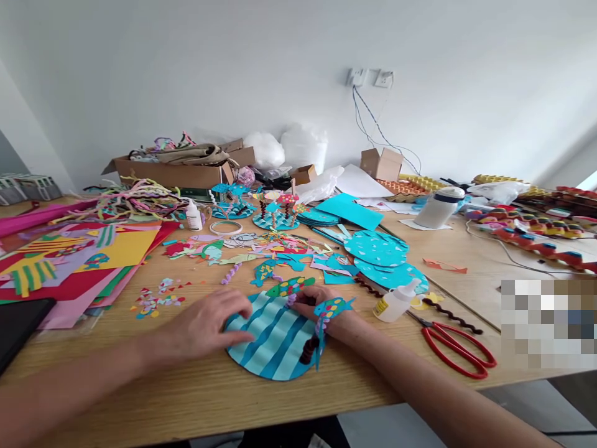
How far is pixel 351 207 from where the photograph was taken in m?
0.772

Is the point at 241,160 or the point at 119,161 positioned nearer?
the point at 119,161

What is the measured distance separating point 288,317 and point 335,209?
524 mm

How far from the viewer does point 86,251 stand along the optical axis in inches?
13.57

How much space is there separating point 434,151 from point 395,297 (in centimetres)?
158.4

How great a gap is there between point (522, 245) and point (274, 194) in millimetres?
812

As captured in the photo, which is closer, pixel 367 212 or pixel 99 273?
pixel 99 273

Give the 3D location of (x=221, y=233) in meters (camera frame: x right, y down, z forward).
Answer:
(-0.209, 0.035, 0.501)

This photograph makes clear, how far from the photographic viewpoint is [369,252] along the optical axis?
50.7 cm

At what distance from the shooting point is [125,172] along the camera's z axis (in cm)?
52.6

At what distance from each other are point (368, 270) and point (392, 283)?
0.174ft

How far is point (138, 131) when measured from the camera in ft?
2.978

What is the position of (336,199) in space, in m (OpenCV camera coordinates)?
(0.148, -0.129, 0.814)

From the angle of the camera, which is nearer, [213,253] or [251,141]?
[213,253]

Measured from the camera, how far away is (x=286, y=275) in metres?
0.392

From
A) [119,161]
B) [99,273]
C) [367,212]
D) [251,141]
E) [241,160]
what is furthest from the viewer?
[251,141]

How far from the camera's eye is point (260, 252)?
0.450 metres

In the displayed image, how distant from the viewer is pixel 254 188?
33.80 inches

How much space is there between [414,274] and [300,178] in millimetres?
674

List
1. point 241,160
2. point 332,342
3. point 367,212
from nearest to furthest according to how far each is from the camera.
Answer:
point 332,342 < point 367,212 < point 241,160

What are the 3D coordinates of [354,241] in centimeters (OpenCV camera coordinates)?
(14.7, 6.3, 55.2)

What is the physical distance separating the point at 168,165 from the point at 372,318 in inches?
27.81

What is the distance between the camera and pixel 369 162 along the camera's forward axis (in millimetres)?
1185
